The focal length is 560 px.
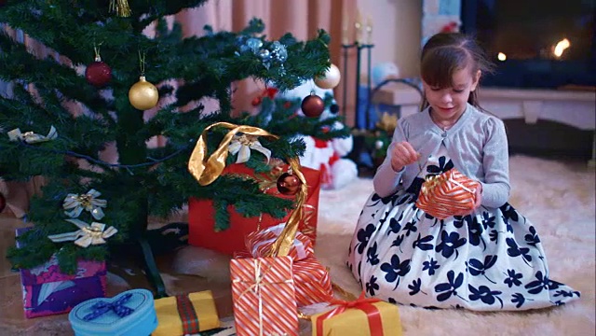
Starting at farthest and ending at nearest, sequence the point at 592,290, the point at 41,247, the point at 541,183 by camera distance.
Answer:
the point at 541,183
the point at 592,290
the point at 41,247

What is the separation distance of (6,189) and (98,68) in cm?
75

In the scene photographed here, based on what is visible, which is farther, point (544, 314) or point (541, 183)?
point (541, 183)

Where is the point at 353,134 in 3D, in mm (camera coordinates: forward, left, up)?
(2312, -229, 137)

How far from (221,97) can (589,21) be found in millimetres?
1926

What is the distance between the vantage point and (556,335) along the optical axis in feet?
3.48

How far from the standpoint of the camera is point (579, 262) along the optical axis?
55.1 inches

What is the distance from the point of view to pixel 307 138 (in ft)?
6.38

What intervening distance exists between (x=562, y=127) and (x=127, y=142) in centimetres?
223

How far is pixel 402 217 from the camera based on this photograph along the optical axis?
4.11 feet

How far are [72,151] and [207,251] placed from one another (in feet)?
1.52

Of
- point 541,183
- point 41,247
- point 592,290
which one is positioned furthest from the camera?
point 541,183

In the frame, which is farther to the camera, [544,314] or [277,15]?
[277,15]

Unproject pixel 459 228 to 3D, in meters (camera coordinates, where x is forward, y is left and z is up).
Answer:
(1.20, -0.35, -0.13)

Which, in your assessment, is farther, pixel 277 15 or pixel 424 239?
pixel 277 15

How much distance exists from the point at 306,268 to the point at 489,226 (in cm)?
41

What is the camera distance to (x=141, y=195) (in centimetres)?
117

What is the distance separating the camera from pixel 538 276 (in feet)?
3.81

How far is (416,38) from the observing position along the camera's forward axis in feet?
9.29

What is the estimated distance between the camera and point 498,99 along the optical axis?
251 centimetres

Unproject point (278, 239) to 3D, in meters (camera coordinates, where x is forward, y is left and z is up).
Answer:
(1.11, 0.04, -0.14)

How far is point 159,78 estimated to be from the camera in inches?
44.8

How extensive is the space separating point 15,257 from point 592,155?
7.74ft
